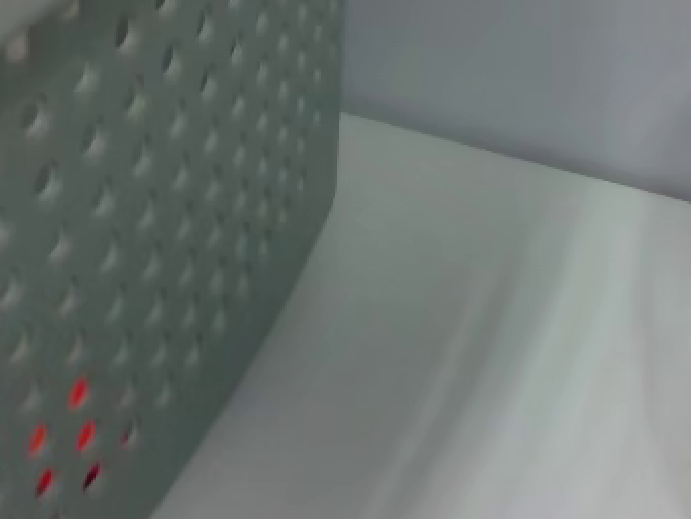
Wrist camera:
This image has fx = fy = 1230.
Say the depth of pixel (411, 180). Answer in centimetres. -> about 30.6 cm
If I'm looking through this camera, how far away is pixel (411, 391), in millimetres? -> about 255 mm
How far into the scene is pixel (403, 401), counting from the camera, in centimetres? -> about 25.3 cm
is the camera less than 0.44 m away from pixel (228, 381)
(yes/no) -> yes
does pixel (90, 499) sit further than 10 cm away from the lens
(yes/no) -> yes
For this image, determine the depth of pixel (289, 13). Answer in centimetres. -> about 21.2 cm
